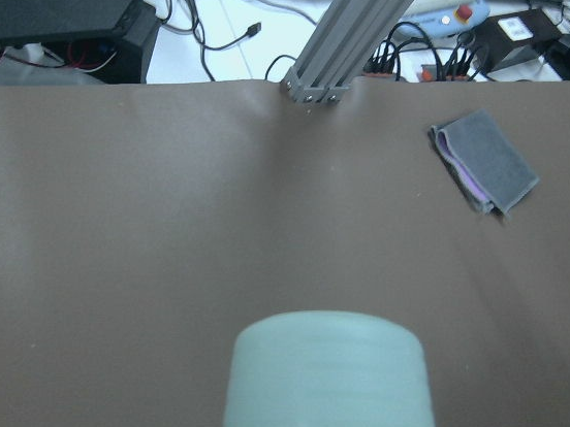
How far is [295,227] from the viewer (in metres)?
0.47

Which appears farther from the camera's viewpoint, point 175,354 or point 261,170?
point 261,170

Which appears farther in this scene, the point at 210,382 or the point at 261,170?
the point at 261,170

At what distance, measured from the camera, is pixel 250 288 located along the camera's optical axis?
413 millimetres

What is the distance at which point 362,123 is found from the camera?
607 millimetres

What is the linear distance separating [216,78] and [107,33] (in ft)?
0.69

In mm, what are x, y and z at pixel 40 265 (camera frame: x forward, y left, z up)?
(349, 177, -38)

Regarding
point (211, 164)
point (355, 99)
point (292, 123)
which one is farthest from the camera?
point (355, 99)

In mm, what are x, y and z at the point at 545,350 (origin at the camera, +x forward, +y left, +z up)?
(534, -291, -153)

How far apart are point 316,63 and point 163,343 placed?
0.28 meters

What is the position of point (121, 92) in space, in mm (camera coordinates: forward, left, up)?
(470, 160, 119)

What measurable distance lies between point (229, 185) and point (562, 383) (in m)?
0.41

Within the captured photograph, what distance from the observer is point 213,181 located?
45.8cm

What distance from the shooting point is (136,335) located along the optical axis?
0.35m

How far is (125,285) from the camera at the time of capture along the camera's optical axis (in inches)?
14.49

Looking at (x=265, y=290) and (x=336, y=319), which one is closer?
(x=336, y=319)

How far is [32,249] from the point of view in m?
0.35

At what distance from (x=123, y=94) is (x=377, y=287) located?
0.31 metres

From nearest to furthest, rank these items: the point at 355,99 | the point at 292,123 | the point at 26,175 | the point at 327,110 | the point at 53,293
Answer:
the point at 53,293, the point at 26,175, the point at 292,123, the point at 327,110, the point at 355,99

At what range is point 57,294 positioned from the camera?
34.3 cm

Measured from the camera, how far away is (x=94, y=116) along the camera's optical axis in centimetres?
44.0

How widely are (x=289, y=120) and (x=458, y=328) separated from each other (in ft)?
0.94

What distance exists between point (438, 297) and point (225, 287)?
236 mm
